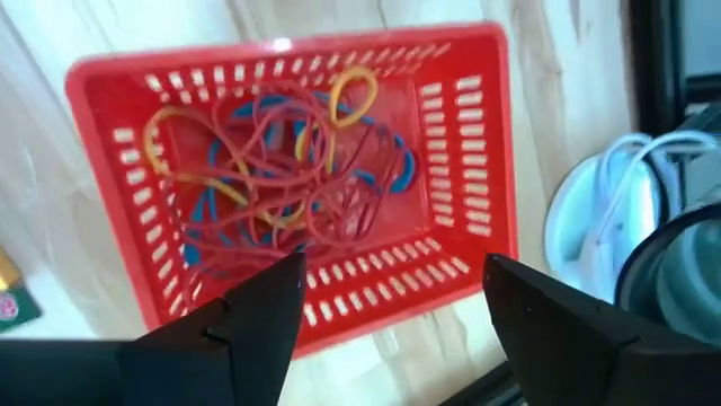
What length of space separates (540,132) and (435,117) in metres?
0.089

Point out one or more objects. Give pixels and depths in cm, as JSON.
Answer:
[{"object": "red basket", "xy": [486, 169], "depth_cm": 17.0}]

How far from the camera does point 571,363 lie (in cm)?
6.8

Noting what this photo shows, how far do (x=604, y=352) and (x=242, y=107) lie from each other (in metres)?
0.149

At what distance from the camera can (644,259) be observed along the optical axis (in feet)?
0.502

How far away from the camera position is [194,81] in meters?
0.129

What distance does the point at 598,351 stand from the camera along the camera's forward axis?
0.061 meters

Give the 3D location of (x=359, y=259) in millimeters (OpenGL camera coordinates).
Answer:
(-1, -29, -192)

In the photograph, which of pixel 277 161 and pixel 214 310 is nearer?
pixel 214 310

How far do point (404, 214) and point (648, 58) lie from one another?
21.0 cm

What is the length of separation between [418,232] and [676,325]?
130 millimetres

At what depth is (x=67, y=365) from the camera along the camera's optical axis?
0.035 meters

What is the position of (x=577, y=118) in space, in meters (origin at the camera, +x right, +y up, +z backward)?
(0.145, 0.058, -0.244)

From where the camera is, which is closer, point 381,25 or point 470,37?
point 470,37

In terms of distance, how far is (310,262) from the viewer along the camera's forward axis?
0.181 metres

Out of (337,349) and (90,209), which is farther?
(337,349)

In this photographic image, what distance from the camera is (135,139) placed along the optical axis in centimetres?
12.7

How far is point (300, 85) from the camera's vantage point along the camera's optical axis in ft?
0.490
